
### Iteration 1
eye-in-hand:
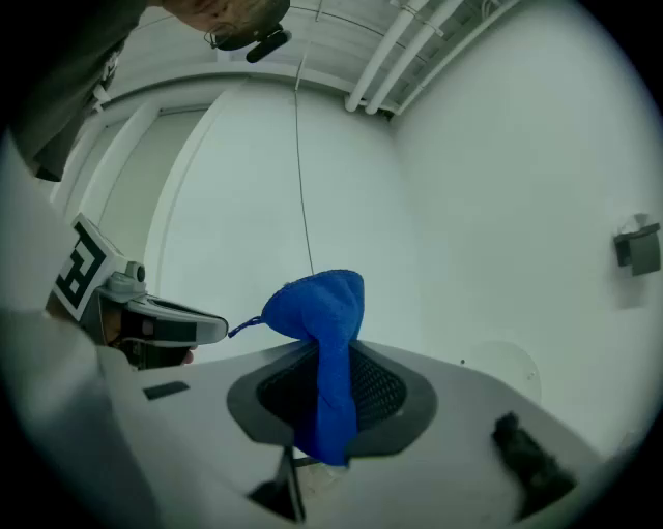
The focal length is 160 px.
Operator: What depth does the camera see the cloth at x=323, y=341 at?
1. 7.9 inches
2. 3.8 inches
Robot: 2.
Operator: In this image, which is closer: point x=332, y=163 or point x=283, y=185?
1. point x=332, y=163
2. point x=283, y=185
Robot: 2.
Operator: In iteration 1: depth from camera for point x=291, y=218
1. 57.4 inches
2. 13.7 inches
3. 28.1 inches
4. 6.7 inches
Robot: 3.
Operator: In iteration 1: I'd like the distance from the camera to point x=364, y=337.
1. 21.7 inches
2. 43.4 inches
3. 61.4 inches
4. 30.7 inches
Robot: 4.

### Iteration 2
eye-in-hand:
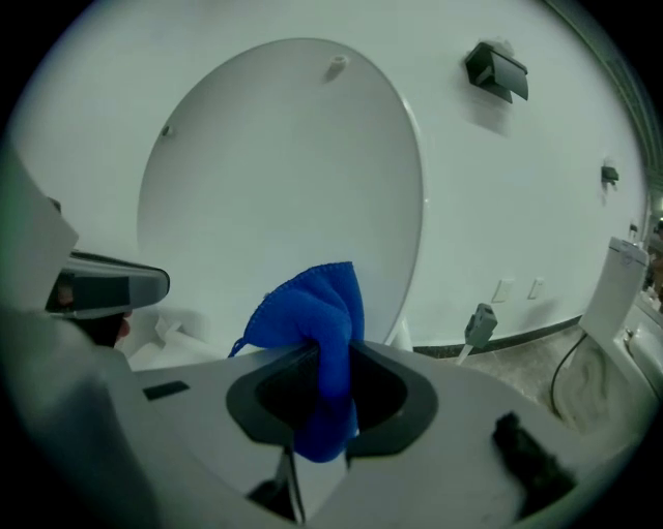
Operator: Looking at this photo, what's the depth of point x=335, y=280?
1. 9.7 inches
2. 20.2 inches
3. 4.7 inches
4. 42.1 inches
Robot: 3.

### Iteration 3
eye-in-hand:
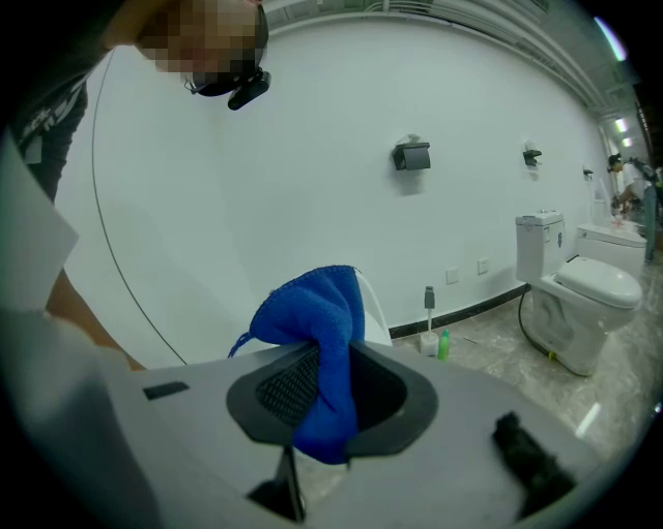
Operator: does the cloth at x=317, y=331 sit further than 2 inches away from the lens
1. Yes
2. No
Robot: 1.
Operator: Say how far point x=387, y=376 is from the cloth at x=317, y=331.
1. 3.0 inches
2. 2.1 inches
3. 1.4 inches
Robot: 2.
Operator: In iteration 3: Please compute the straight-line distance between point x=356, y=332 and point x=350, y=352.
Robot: 0.8 inches
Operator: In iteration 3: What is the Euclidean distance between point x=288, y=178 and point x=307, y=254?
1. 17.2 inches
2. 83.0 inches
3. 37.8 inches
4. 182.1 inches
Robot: 1.
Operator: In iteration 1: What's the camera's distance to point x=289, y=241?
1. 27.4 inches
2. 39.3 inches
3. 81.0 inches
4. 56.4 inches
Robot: 1.
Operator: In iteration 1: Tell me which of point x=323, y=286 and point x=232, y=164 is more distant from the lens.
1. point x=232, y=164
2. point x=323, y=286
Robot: 1.
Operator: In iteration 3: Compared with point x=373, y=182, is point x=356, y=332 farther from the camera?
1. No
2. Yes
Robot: 1.
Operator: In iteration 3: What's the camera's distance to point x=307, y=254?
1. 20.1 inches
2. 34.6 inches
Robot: 2.
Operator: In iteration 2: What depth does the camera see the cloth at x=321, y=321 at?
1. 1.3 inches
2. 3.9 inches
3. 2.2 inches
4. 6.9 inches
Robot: 2.
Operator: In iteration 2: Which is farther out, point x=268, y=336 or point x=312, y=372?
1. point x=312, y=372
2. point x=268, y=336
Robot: 2.
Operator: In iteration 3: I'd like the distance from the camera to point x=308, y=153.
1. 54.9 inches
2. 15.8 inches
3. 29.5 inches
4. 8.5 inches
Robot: 3.
